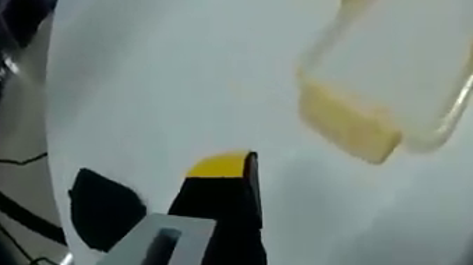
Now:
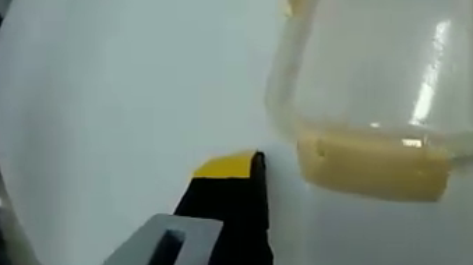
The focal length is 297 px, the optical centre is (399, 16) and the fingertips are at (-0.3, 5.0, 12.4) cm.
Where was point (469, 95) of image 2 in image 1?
[440, 101]
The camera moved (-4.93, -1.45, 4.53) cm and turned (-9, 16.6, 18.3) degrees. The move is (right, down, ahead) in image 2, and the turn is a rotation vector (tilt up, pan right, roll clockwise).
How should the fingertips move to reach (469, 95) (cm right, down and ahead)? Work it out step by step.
In image 1: (440, 101)
Lens distortion: small
Without the rotation = (440, 101) rotated by (9, -16.6, -18.3) degrees = (371, 49)
Shift in x = 371 - 469 = -98 px
Pixels from centre = 371 - 399 = -28 px
Depth = (focal length * move right - pixels from centre * move ahead) / shift = (297 * (-4.93) - (-28) * 4.53) / (-98) = (-1464.21 - (-126.84)) / (-98) = -1337.37 / (-98) = 13.6 cm
Right of the camera: about 3.4 cm
Down from the camera: about 3.8 cm
From the fingertips = (right, down, depth) - fingertips = (3.4, 3.8, 13.6) - (-0.3, 5.0, 12.4) = (3.7, -1.2, 1.2) cm
Between the fingers? maybe
